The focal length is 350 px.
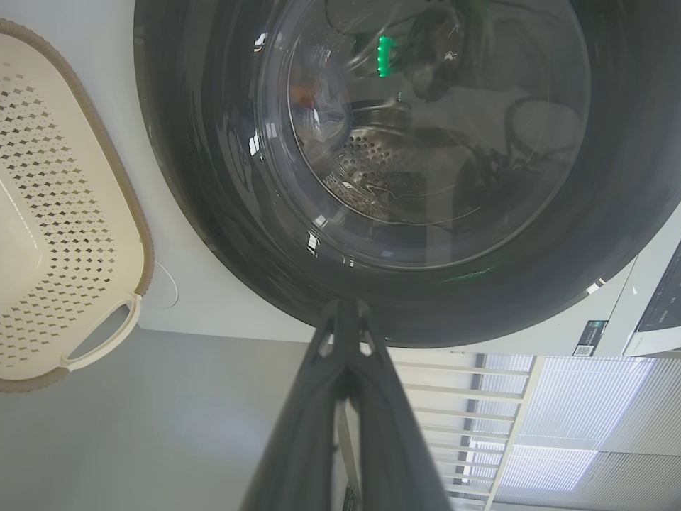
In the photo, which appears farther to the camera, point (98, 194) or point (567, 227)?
point (98, 194)

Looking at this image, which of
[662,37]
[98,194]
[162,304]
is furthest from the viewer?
[162,304]

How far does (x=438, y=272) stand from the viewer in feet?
1.23

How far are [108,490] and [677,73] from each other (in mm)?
826

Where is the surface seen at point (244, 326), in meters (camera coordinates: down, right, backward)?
(0.104, -0.141, -0.521)

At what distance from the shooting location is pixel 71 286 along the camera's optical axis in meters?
0.42

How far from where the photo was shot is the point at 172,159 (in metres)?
0.34

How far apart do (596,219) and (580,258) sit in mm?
40

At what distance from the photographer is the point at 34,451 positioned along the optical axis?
1.407 ft

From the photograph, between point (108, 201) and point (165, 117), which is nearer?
point (165, 117)

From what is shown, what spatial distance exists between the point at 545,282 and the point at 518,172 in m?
0.11

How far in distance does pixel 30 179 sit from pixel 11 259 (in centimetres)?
9.9

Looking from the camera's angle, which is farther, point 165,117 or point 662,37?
point 165,117

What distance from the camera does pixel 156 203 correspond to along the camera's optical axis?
423 millimetres

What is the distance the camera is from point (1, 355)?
334 millimetres

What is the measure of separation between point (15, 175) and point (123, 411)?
1.261 feet

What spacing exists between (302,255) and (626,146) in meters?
0.31

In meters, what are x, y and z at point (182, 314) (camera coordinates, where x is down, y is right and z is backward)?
(0.089, -0.237, -0.533)

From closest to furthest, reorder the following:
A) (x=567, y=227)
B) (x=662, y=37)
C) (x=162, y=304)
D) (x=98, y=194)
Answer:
(x=662, y=37) < (x=567, y=227) < (x=98, y=194) < (x=162, y=304)

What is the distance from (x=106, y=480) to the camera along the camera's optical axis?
53.2 centimetres

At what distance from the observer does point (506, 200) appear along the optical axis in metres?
0.34

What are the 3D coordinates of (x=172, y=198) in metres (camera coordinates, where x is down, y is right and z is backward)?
(-0.068, -0.199, -0.415)

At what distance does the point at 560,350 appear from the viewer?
0.43 metres
